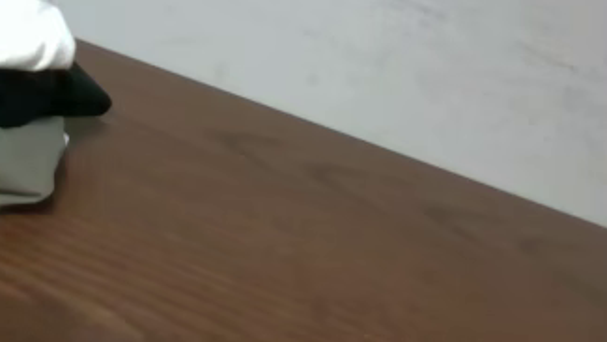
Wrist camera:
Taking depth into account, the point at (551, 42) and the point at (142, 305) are 0.45 m apart.
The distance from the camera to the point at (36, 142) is 0.34 m.
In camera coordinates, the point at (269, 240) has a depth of 0.42 m.
